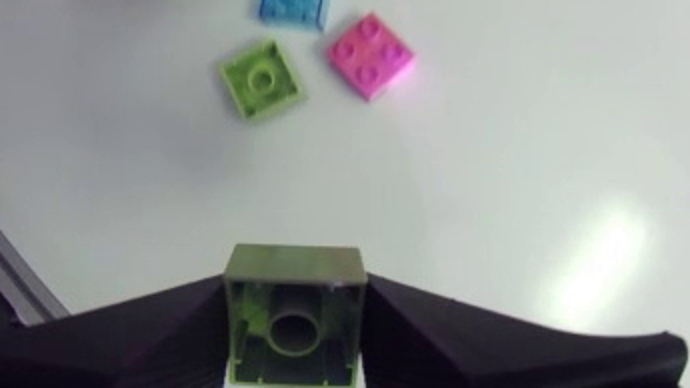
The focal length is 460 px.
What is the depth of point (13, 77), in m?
0.28
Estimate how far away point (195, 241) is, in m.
0.25
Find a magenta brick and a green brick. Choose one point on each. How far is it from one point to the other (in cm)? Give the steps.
Magenta brick: at (369, 55), depth ≈ 20.9 cm
Green brick: at (293, 285), depth ≈ 9.6 cm
Gap in the image plane ≈ 8.5 cm
Depth gap = 20.9 - 9.6 = 11.3 cm
Straight-line distance = sqrt(gap in the image plane^2 + depth gap^2) = sqrt(8.5^2 + 11.3^2) = 14.1 cm
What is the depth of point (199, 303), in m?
0.08
